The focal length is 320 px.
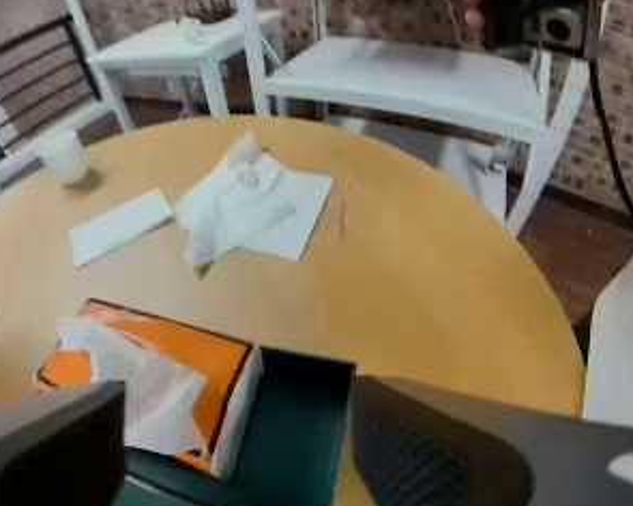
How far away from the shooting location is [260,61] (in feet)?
3.271

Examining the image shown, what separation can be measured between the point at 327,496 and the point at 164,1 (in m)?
2.649

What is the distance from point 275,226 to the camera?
39.1 cm

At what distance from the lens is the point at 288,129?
1.748ft

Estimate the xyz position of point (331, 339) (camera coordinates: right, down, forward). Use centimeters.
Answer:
(1.5, 8.0, 29.9)

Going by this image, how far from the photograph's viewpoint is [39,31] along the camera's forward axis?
1730mm

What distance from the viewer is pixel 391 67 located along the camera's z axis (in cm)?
108.7

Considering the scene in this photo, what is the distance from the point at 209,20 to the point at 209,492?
1.832m

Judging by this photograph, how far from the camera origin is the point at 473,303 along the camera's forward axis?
0.318 metres

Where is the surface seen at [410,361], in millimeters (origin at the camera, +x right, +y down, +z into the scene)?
(84, 94, 284)

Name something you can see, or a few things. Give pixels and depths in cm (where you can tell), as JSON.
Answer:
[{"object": "flat white sheet", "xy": [123, 228], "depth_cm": 38.5}, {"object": "white tissue", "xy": [146, 391]}]

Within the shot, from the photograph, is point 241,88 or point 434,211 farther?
point 241,88

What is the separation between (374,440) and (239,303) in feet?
0.844

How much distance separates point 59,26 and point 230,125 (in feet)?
10.034

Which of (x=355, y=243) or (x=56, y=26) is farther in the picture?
(x=56, y=26)

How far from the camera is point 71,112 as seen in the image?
2614mm

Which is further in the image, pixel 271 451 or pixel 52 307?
pixel 52 307

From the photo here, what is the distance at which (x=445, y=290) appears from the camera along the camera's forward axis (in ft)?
1.078
